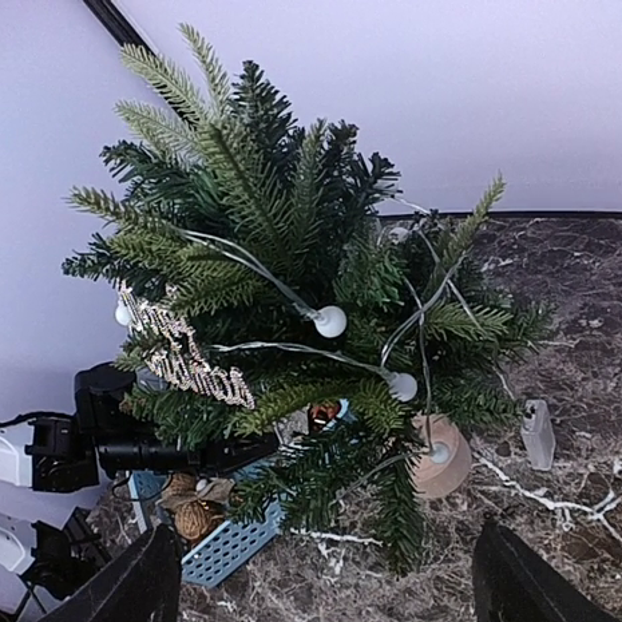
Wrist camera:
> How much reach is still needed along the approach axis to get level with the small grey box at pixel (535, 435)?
Approximately 8.0 inches.
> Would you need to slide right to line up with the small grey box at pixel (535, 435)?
Yes.
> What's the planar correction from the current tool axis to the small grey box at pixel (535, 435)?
6.7 inches right; 5.6 inches down.
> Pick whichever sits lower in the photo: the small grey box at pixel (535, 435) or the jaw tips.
The jaw tips.
